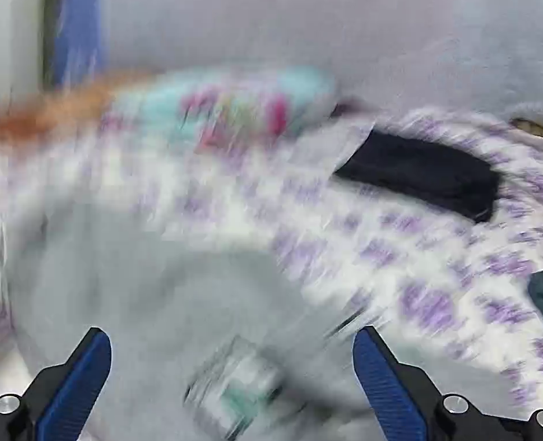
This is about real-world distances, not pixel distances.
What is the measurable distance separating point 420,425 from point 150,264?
10.57 inches

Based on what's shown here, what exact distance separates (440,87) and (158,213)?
2.368 ft

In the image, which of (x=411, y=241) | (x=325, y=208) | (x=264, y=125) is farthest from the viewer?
(x=264, y=125)

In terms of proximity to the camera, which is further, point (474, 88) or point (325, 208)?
point (474, 88)

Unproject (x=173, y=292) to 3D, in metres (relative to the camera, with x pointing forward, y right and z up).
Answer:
(0.273, -0.078, -0.057)

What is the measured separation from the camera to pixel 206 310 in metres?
0.256

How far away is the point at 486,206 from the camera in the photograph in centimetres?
49.4

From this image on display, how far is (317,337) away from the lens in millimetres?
236

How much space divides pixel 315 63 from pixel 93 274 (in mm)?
857

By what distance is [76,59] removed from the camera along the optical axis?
142.5 cm

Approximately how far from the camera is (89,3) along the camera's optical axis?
1273 mm

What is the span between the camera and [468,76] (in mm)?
699

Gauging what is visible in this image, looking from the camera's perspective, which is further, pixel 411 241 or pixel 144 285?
pixel 411 241

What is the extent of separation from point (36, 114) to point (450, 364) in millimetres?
980

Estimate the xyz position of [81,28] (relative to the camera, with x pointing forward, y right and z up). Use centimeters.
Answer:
(134.7, -87.6, 93.8)

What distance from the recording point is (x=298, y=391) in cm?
19.9

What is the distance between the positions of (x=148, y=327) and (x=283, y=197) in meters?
0.305

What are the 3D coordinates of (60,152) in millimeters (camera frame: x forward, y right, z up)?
(632, -429, 146)

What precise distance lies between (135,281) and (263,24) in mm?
919

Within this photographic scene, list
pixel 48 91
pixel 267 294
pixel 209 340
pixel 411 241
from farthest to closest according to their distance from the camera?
pixel 48 91 → pixel 411 241 → pixel 267 294 → pixel 209 340

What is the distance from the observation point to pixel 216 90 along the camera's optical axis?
0.653 metres

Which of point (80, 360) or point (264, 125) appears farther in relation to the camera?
point (264, 125)

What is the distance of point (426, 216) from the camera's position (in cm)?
48.0
